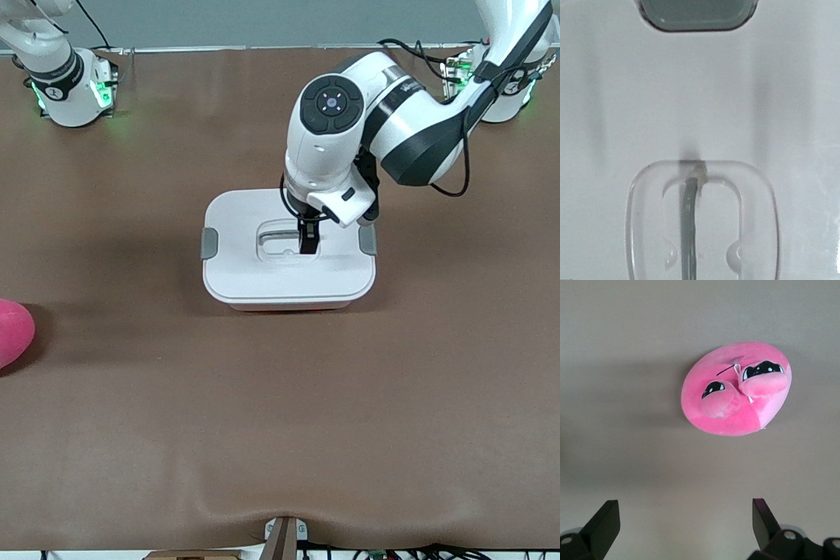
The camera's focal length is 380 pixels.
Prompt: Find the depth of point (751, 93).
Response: 21.7 cm

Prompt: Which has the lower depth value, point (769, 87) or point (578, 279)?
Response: point (769, 87)

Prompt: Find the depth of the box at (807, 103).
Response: 21.4 cm

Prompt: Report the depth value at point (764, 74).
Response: 21.4 cm

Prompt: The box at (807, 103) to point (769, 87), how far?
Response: 2.3 cm

